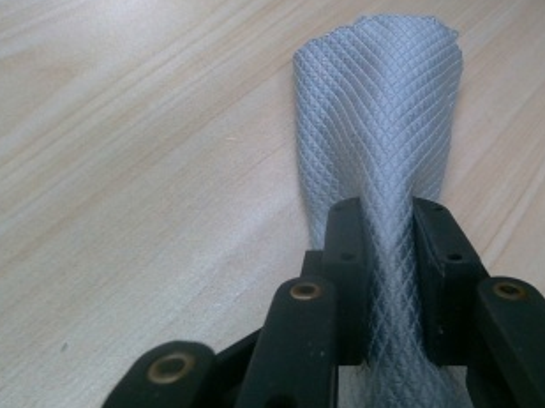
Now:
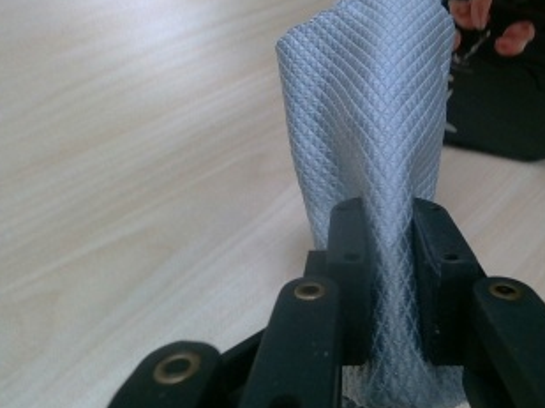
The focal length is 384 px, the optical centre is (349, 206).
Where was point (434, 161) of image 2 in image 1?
moved
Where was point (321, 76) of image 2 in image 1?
moved
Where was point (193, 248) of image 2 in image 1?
[107, 74]
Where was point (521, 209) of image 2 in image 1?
[542, 17]
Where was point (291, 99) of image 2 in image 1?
moved
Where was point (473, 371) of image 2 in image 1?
on the gripper
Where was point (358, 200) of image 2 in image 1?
moved
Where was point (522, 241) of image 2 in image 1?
out of view
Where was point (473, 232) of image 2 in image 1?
[485, 43]
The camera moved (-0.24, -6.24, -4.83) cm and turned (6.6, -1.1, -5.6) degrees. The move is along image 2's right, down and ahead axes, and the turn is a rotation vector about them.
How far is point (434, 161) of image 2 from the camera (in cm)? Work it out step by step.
Match in image 1: it moved, so can't triangulate
Estimated depth ≈ 11.2 cm
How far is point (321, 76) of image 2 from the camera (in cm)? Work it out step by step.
Match in image 1: it moved, so can't triangulate
Estimated depth ≈ 11.2 cm
